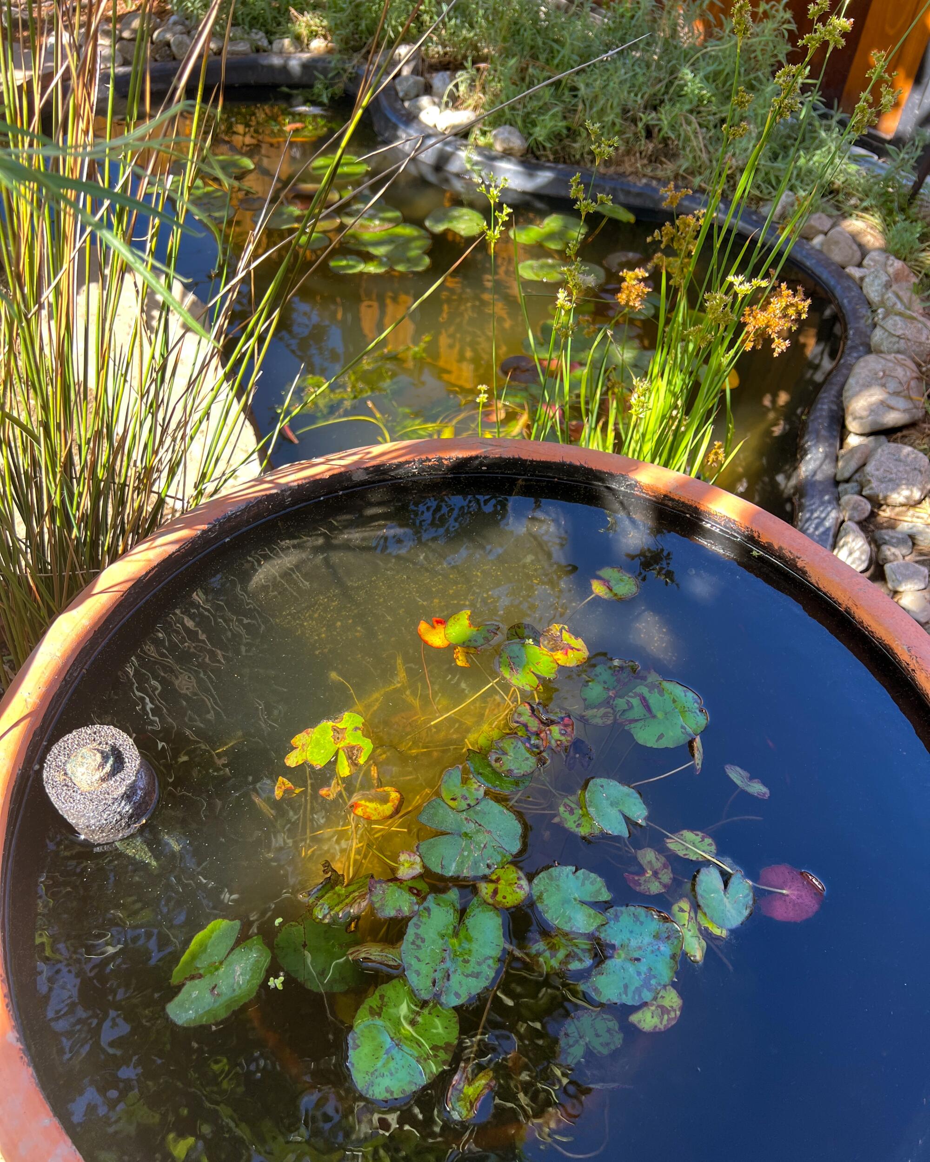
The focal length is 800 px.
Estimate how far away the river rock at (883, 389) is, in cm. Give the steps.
Edge pixels: (842, 394), (923, 393)
Real size ~ 22.9 cm
Apparent size = sqrt((923 - 842)**2 + (394 - 393)**2) = 81 px
Distance from the camera = focal length * real size / apparent size = 800 * 22.9 / 81 = 226.2 cm
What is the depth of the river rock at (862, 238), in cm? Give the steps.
Edge pixels: (839, 224), (884, 249)
Real size ~ 18.5 cm
Apparent size = sqrt((884 - 839)**2 + (249 - 224)**2) = 51 px
Distance from the camera = focal length * real size / apparent size = 800 * 18.5 / 51 = 290.2 cm
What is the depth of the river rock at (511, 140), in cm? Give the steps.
Edge pixels: (491, 141), (526, 141)
Real size ~ 14.5 cm
Apparent size = 526 - 491 = 35 px
Distance from the camera = focal length * real size / apparent size = 800 * 14.5 / 35 = 331.4 cm
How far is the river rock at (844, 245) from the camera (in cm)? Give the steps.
Edge pixels: (827, 233), (858, 264)
Real size ~ 15.7 cm
Apparent size = sqrt((858 - 827)**2 + (264 - 233)**2) = 44 px
Distance from the camera = focal length * real size / apparent size = 800 * 15.7 / 44 = 285.5 cm
